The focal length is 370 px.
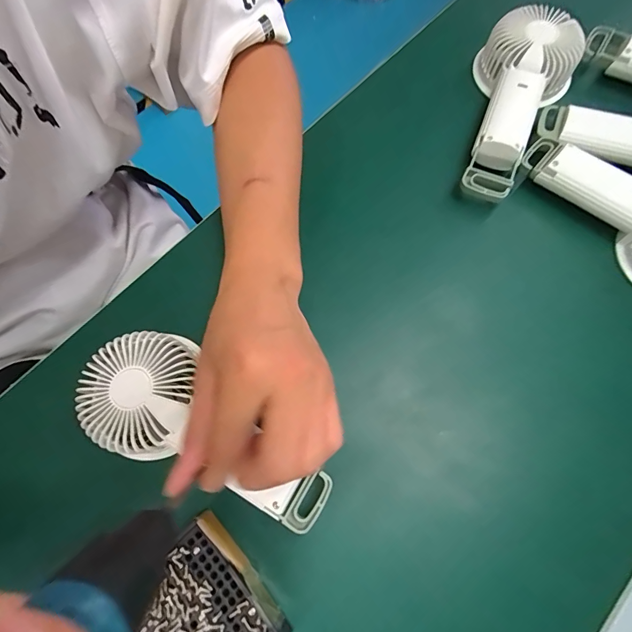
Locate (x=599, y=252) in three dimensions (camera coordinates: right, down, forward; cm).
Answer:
(24.2, -5.4, 31.9)

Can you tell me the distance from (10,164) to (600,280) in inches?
18.53

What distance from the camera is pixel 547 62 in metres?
0.33

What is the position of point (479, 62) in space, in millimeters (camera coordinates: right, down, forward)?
(158, -246, 361)

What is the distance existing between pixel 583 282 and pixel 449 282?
162 millimetres

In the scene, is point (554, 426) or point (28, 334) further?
point (554, 426)

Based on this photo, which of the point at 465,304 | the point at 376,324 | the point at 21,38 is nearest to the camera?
the point at 21,38

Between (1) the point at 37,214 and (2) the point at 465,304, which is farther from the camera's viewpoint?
(2) the point at 465,304

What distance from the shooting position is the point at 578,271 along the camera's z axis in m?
0.35

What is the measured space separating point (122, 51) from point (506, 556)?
75.5 cm

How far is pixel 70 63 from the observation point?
9.84 inches

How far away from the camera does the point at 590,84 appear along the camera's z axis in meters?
0.37

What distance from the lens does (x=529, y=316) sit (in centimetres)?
42.7

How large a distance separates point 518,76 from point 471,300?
24.7 cm

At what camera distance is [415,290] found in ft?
1.83

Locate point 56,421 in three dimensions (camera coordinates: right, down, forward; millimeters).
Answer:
(-206, 83, 297)

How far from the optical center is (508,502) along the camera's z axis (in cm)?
56.1

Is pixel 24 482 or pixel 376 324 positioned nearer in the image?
pixel 24 482

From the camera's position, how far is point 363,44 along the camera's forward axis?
60.63 inches

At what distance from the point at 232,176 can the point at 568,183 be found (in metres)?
0.26

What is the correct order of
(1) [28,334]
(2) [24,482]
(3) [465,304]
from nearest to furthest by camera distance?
(2) [24,482] → (1) [28,334] → (3) [465,304]

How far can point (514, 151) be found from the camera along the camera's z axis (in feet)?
1.01

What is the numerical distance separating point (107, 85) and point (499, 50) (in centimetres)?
33.0
